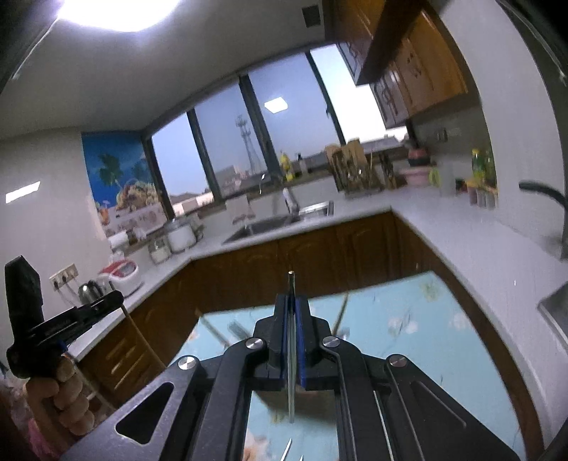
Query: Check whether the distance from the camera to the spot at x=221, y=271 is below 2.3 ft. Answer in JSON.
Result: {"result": false}
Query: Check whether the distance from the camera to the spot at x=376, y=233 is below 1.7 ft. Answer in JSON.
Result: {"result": false}
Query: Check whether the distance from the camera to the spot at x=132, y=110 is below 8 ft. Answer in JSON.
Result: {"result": true}
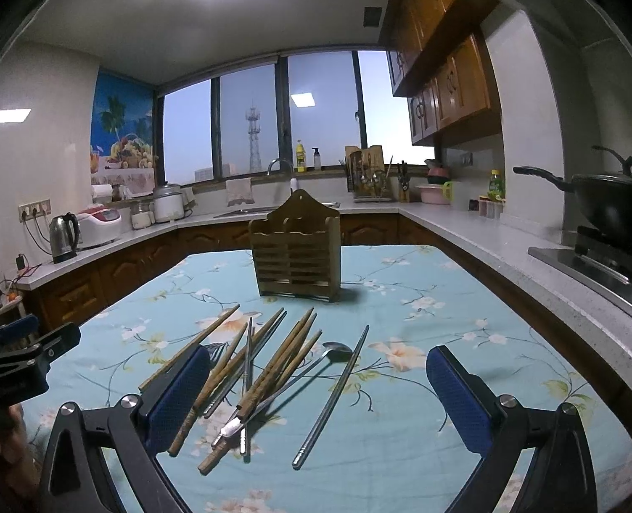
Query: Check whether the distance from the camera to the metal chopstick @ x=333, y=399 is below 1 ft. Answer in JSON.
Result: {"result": true}
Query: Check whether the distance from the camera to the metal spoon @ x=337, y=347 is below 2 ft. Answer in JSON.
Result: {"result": true}
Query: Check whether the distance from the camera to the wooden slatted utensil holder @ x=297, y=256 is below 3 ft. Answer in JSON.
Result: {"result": true}
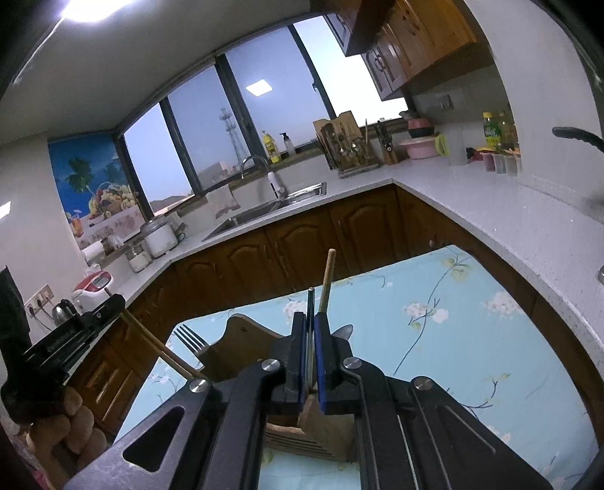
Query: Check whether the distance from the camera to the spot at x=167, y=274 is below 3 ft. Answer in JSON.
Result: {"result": false}
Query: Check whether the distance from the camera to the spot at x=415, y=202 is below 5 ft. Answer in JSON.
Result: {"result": true}
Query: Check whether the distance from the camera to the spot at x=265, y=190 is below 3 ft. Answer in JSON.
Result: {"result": false}
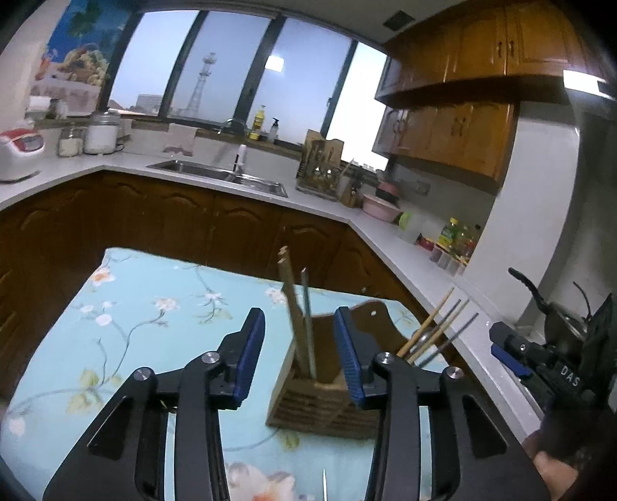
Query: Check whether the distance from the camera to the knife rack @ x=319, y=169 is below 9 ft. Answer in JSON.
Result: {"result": true}
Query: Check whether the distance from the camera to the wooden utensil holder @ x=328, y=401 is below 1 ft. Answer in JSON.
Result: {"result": true}
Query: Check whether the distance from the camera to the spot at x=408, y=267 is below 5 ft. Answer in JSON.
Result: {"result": true}
